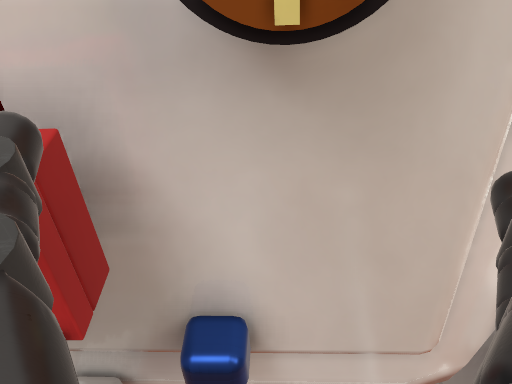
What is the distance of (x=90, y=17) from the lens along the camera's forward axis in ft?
0.892

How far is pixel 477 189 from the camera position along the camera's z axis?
33.9cm

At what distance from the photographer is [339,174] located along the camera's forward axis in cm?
33.4

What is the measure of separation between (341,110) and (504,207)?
0.586 feet

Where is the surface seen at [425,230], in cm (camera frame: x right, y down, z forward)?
(13.0, 2.9, 36.4)

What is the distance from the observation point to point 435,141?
0.313 m

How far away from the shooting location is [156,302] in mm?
436

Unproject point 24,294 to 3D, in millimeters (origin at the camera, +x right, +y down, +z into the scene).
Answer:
(-41, 18, 83)

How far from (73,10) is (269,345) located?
34.5 centimetres

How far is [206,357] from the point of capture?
0.411 meters

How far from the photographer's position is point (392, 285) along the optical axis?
406 mm

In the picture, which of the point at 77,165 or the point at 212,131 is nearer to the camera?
the point at 212,131

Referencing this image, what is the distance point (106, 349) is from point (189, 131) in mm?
289

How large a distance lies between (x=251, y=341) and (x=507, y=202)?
0.372m

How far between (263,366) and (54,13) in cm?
39.5

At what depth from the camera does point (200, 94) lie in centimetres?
30.0

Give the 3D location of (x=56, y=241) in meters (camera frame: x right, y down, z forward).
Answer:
(-0.111, 0.028, 0.266)

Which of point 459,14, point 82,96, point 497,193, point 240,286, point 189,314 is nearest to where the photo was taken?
point 497,193

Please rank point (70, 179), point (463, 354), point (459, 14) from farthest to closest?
point (463, 354)
point (70, 179)
point (459, 14)

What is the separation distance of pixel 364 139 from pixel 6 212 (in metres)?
0.250

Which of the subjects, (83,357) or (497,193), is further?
(83,357)

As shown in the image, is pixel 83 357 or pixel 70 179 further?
pixel 83 357

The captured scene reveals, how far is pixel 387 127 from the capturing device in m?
0.308
